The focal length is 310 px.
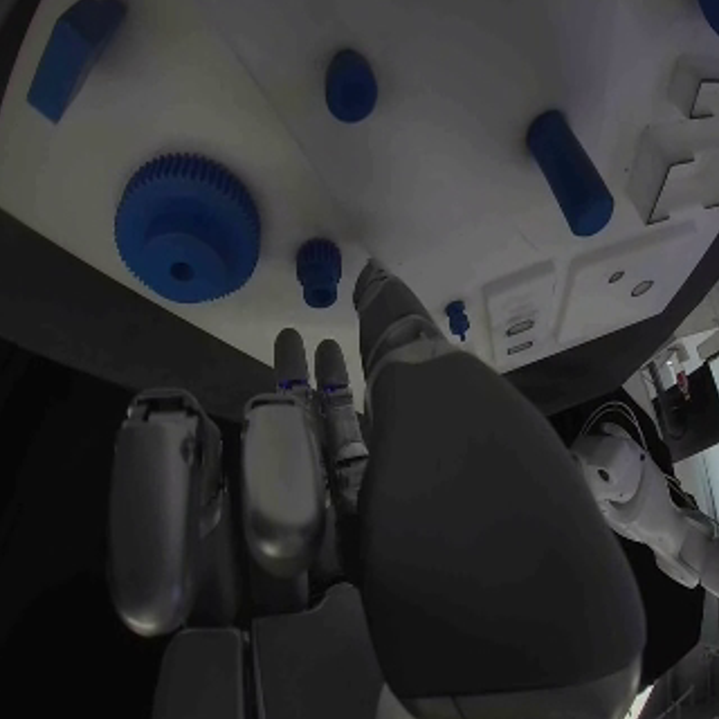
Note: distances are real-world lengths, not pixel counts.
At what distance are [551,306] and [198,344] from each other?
0.259 metres

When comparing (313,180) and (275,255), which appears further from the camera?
(275,255)

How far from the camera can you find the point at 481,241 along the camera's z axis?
0.154 meters

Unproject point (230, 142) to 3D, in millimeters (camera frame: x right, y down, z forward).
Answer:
(-49, -64, 97)

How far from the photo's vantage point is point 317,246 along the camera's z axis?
139 mm

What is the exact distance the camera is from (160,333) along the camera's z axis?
177 millimetres

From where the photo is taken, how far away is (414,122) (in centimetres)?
8.8

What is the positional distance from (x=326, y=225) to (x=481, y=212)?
70 mm

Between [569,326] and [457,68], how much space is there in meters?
0.232

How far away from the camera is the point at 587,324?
239mm

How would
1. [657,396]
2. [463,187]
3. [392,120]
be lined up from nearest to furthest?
[392,120] → [463,187] → [657,396]

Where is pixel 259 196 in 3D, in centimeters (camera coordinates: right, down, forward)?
(-4.3, -5.5, 11.8)

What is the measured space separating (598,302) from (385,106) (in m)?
0.229

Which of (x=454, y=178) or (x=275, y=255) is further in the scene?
(x=275, y=255)

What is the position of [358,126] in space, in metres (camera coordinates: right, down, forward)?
(-0.002, -0.060, 0.089)

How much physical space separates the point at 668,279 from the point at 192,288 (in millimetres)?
360

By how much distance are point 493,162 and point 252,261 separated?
104mm

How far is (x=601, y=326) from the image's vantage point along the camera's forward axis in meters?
0.248

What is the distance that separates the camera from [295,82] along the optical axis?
0.243 ft

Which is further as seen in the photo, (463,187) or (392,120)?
(463,187)

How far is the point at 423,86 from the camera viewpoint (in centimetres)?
7.8

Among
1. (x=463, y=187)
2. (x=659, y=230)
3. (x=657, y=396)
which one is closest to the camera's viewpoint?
(x=463, y=187)

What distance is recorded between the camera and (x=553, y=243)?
0.157 metres
